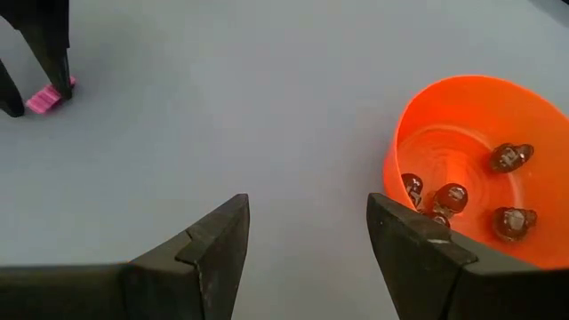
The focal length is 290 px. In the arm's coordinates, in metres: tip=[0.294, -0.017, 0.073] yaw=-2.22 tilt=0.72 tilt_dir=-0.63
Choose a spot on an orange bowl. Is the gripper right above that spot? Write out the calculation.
Orange bowl: pixel (471, 151)
Where the gripper would land: (301, 233)
Offset right in the picture: about 0.123 m
Offset up in the picture: about 0.057 m
Picture right, in the arm's axes = (cos(yaw), sin(yaw)) = (cos(-2.22), sin(-2.22)) = (-0.605, -0.797)
Picture up, in the arm's axes = (-sin(yaw), cos(yaw)) = (0.797, -0.605)
Move = offset right * picture right + offset up * picture up = 0.123 * (-0.605, -0.797) + 0.057 * (0.797, -0.605) = (-0.029, -0.133) m
Goal = tip + move = (0.294, -0.017) + (-0.029, -0.133) = (0.265, -0.150) m
Distance to move = sqrt((-0.029)^2 + (-0.133)^2) = 0.136 m
Lined up (within 0.02 m)? 0.136 >= 0.02, so no
